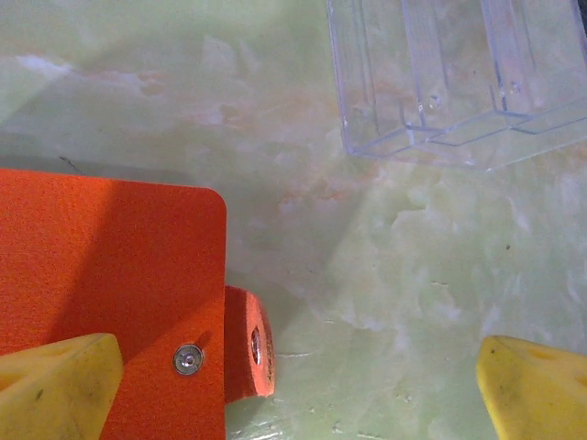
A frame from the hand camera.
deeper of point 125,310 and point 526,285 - Point 526,285
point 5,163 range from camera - 10.2 cm
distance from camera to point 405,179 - 17.9 cm
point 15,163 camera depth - 10.3 cm
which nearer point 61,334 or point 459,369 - Point 61,334
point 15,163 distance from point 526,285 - 24.8 cm
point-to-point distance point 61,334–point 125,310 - 1.5 cm
